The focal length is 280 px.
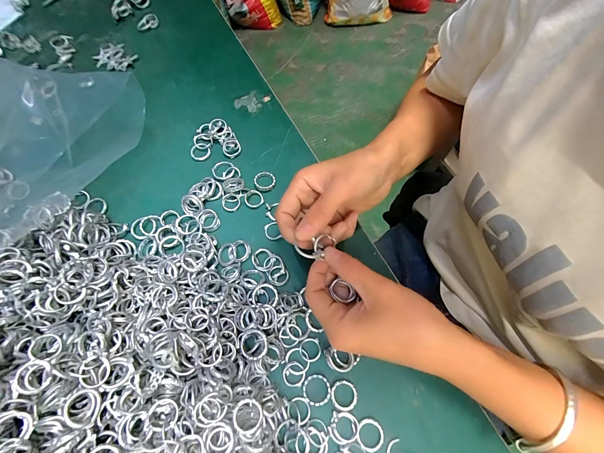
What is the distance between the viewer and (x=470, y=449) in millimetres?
229

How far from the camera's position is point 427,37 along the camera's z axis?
4.947ft

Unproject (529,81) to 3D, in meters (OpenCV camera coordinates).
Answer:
(0.150, -0.096, 0.186)

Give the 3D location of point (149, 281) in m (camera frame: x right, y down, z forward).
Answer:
(-0.143, 0.051, 0.264)

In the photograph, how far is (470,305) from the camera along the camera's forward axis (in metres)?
0.320

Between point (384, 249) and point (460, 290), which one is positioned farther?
point (384, 249)

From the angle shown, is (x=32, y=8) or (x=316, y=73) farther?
(x=316, y=73)

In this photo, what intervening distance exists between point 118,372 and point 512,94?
0.370 m

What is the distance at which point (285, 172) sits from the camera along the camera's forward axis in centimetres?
32.3

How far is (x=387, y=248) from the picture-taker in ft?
1.436

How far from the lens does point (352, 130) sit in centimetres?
123.8

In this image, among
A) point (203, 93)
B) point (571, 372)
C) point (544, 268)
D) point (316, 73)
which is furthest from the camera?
point (316, 73)

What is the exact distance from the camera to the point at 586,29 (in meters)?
0.159

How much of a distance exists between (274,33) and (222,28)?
4.555 feet

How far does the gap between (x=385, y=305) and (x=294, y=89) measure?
1398 mm

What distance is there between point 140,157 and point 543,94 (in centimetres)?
38.2

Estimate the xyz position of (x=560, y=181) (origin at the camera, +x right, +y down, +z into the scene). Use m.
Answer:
(0.164, -0.028, 0.179)

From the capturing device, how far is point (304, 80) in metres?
1.403

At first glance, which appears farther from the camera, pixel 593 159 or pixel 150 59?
pixel 150 59

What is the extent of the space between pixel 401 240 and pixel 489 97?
246mm

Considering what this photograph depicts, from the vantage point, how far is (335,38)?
154.6 cm

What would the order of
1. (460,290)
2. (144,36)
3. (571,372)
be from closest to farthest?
(571,372) → (460,290) → (144,36)

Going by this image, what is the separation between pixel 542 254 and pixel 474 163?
0.084 m
